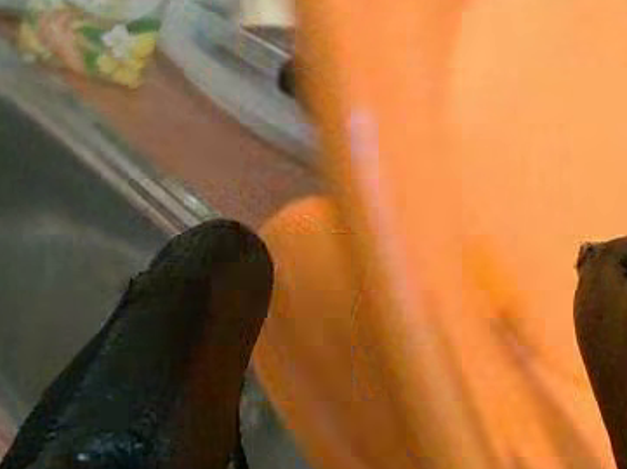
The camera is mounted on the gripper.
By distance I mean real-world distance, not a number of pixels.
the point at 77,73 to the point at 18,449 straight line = 15.6 inches.
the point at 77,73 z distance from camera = 16.8 inches.
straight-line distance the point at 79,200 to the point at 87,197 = 0.2 inches.
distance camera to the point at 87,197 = 13.1 inches.
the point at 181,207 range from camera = 12.8 inches.
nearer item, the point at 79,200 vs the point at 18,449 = The point at 18,449.
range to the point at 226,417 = 3.2 inches.
